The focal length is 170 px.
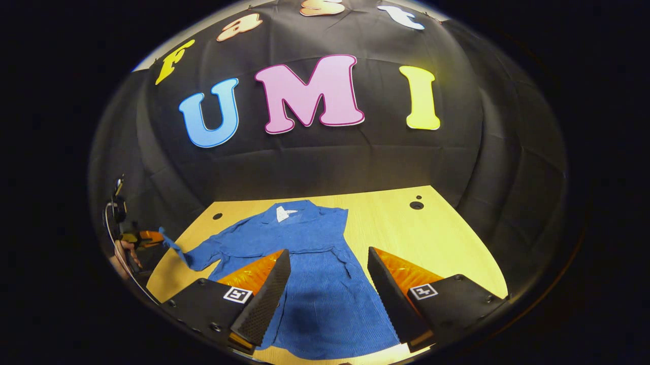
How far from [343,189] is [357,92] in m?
0.447

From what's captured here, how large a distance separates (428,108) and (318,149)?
0.470m

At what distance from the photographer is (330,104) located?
0.482 metres

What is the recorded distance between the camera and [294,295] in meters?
0.279

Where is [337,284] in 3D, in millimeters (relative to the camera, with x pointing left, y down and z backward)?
(-26, 254, -308)

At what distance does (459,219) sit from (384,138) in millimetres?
441

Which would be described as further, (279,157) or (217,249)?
(279,157)

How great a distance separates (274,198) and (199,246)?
17.23 inches

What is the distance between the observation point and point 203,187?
0.717 m

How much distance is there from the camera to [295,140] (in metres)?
0.570

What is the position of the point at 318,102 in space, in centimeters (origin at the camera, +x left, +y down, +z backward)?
(2.7, -32.1, -48.0)

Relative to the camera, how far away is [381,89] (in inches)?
17.20

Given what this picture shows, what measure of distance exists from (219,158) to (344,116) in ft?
1.882

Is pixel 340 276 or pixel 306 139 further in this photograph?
pixel 306 139

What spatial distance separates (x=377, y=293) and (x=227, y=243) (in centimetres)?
50.0

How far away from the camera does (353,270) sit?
33.1 cm

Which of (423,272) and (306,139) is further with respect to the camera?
(306,139)

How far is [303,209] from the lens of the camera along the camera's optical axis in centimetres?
62.8

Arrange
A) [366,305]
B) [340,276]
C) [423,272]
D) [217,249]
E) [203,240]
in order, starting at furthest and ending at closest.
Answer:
[203,240] → [217,249] → [340,276] → [366,305] → [423,272]

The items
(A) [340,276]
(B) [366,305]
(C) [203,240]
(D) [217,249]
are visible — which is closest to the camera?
(B) [366,305]

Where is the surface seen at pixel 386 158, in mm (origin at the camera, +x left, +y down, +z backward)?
(-233, -124, -595)

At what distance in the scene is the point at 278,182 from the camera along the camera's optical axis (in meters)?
0.687

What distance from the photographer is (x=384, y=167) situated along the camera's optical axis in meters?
0.622
